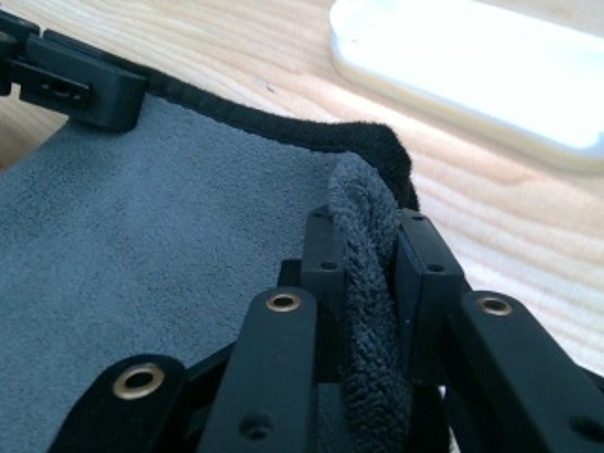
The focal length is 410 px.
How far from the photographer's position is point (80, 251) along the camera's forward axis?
0.15m

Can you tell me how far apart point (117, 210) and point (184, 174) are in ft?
0.09

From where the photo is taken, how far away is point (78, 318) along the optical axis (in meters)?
0.13

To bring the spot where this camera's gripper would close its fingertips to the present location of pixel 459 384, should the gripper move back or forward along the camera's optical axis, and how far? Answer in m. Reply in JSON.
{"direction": "back", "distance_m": 0.044}

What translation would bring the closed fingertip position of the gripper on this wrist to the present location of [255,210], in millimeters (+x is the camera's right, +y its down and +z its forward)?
(-32, -14, 28)

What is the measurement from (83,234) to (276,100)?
0.12 metres

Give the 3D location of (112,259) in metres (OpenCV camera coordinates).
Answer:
(-0.064, 0.011, 0.144)

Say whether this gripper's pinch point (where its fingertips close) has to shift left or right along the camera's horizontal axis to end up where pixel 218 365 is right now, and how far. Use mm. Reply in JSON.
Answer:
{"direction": "left", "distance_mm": 31}

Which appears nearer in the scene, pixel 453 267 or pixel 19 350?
pixel 453 267

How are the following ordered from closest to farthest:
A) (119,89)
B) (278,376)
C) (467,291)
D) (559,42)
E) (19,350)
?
1. (278,376)
2. (467,291)
3. (19,350)
4. (119,89)
5. (559,42)

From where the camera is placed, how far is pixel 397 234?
0.10 meters

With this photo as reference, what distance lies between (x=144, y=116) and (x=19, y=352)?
10.3 cm

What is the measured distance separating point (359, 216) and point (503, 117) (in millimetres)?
117

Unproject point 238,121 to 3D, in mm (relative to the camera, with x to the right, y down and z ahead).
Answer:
(-24, -41, 162)

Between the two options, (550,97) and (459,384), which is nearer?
(459,384)

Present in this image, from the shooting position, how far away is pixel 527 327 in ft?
0.20

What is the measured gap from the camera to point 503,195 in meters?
0.17

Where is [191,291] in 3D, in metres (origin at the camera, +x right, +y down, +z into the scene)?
(-0.034, 0.020, 0.130)

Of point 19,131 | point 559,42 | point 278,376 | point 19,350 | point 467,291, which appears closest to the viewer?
point 278,376

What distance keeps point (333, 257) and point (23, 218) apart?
0.444ft

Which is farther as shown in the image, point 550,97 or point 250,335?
point 550,97

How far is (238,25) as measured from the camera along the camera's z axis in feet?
0.89

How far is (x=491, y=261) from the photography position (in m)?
0.15

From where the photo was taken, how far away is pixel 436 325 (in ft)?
0.26

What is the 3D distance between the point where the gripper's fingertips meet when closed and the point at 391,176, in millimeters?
24

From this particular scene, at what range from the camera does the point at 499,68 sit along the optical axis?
0.20 metres

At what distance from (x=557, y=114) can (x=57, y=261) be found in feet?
0.69
